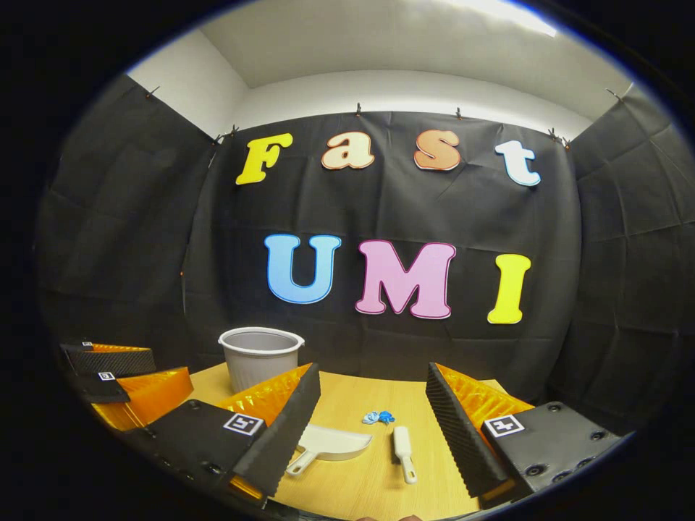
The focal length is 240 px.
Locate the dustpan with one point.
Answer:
(335,443)

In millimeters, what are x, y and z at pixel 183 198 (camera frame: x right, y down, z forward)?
(-835, -353, 909)

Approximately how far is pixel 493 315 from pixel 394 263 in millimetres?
434

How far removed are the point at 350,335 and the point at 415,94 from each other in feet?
4.541

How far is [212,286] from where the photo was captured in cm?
93.3

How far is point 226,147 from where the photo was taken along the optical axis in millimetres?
1036

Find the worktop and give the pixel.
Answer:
(371, 492)

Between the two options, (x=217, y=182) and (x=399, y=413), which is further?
(x=217, y=182)

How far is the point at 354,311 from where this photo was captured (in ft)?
2.685

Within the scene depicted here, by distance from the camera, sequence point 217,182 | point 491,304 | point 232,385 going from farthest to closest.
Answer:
point 217,182
point 491,304
point 232,385

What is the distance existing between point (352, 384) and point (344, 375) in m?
0.093

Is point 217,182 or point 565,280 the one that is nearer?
point 565,280

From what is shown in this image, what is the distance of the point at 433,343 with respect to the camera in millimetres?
746

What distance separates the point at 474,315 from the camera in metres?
0.717

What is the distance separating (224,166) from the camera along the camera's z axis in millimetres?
1019

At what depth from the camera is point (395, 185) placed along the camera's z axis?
2.656ft

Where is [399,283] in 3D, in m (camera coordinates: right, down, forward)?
(0.181, 0.090, 0.781)

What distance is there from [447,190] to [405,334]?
2.046 feet

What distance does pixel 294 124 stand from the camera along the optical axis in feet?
3.114
